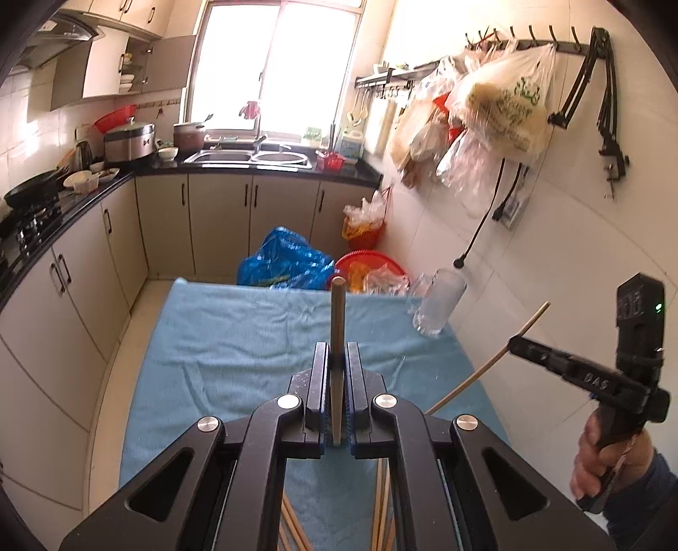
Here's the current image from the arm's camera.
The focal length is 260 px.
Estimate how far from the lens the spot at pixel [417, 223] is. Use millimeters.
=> 1050 mm.
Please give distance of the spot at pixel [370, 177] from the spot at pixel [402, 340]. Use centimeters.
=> Approximately 116.0 cm.
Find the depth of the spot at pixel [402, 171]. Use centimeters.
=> I'd estimate 101.2 cm.
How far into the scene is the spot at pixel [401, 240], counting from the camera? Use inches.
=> Approximately 45.9 in.
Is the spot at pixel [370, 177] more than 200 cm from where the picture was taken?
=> no
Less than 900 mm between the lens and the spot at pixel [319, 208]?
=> no
